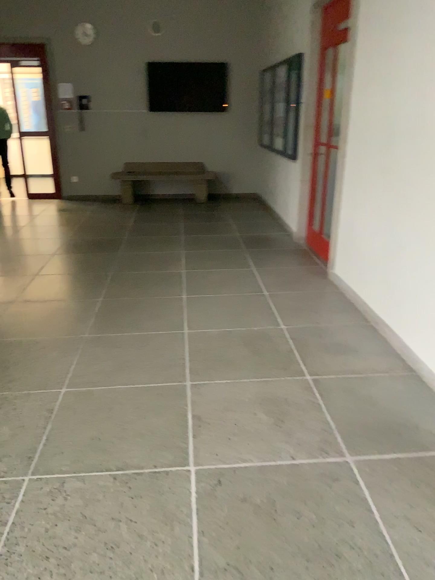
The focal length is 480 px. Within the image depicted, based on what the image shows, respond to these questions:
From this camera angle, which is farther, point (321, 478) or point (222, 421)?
point (222, 421)

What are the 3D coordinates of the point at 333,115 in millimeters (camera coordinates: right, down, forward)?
(998, -1440, 4109)

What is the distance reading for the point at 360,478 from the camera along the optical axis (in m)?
1.99

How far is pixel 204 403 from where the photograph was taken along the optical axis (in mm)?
2504

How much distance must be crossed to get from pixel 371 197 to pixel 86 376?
230cm

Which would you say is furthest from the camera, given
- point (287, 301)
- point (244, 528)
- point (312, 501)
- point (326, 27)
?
point (326, 27)

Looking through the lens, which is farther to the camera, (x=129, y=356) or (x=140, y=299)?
(x=140, y=299)

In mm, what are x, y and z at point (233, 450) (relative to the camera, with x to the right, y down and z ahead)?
(75, 750, 2150)

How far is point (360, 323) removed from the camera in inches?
135

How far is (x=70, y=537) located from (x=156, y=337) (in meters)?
1.60

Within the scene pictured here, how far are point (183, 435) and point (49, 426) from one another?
0.65 m

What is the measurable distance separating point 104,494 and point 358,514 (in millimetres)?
986

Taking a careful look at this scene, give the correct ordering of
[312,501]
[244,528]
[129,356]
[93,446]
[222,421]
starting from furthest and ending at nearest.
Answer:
[129,356]
[222,421]
[93,446]
[312,501]
[244,528]

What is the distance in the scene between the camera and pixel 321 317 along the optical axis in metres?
3.52

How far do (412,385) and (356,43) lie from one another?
8.15 ft

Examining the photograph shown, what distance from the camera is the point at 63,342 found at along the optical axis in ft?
10.4

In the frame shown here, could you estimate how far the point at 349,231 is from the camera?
3840 millimetres

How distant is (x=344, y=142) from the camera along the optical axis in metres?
3.90

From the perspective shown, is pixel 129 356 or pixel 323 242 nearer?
pixel 129 356

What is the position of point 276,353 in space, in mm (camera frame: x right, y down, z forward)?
(375, 437, 3002)

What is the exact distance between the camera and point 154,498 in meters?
1.89

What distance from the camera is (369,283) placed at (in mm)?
3539

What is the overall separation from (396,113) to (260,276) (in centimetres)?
184
